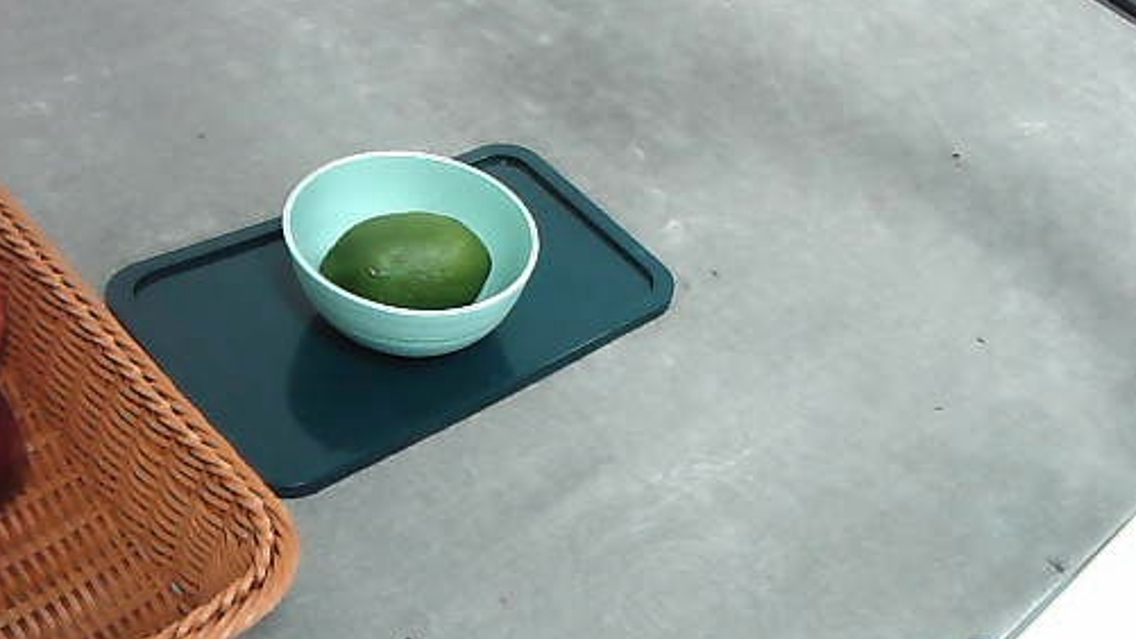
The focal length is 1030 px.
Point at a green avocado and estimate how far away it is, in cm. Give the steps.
Position in the image: (411, 259)
Endpoints: (333, 247), (487, 272)
Apparent size = sqrt((487 - 333)^2 + (272 - 247)^2) = 156 px
Real size ≈ 7.6 cm
Depth = focal length * real size / apparent size = 1030 * 7.6 / 156 = 50.2 cm
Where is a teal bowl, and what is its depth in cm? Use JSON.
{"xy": [350, 304], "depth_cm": 47.3}
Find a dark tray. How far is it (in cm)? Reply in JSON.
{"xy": [592, 273], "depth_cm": 58.6}
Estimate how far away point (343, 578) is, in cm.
43.3
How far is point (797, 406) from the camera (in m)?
0.553
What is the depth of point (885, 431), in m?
0.554
